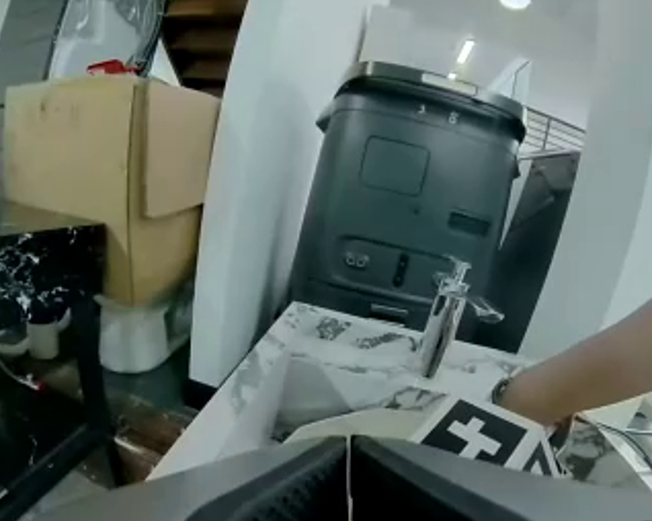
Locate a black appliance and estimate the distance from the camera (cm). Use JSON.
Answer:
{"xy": [421, 199], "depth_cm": 76.7}

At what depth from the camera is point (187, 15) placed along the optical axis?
1.851 m

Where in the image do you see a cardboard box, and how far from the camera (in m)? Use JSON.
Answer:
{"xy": [93, 167], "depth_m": 0.550}

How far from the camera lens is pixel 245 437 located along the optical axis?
25.1cm

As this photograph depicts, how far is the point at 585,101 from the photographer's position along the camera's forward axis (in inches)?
137.37

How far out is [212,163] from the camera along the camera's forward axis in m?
0.745

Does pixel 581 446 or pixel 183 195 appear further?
pixel 183 195

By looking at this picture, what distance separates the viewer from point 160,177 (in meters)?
0.589

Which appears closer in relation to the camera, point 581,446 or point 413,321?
point 581,446

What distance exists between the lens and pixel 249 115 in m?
0.714

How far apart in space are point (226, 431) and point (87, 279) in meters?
0.556

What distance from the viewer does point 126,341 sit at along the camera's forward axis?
947mm

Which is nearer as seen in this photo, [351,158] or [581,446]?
[581,446]

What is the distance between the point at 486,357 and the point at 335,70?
4.514 feet

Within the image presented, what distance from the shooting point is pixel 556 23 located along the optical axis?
3.203 metres

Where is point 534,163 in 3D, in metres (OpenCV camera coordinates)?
(0.779, -0.384, 1.013)

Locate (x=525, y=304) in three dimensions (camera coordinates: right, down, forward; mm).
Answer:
(647, 136, 882)

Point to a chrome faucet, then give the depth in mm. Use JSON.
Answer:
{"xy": [450, 310], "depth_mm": 404}

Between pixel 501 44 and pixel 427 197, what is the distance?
14.915 ft

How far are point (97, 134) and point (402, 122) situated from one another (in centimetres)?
68.6
